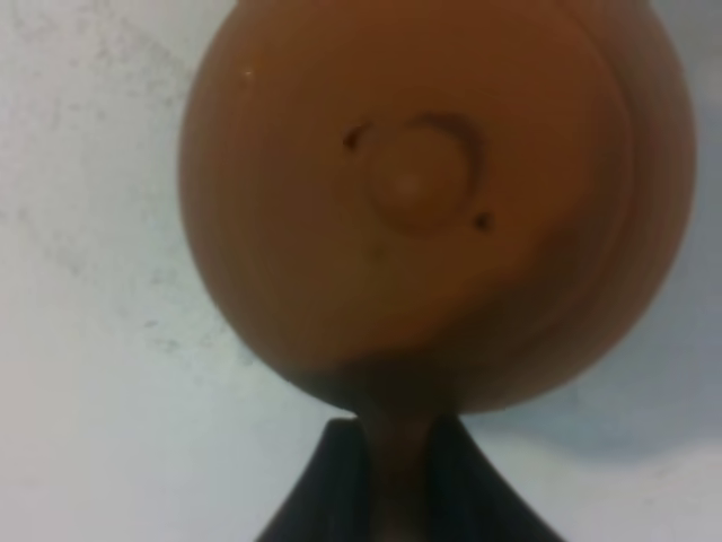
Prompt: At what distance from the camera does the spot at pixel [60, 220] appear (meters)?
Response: About 0.170 m from the camera.

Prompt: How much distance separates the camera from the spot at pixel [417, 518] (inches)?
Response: Looks like 4.2 in.

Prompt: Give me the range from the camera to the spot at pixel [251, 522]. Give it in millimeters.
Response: Looks like 179 mm.

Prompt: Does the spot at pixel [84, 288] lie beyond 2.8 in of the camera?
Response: yes

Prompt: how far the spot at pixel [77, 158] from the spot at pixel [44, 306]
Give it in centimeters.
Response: Around 3.8 cm, point to point.

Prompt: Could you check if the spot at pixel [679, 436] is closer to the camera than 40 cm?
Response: yes

